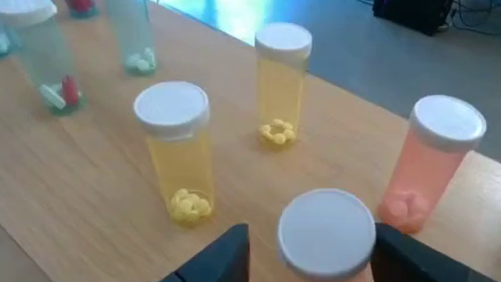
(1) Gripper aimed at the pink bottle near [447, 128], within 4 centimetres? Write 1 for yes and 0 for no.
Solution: 0
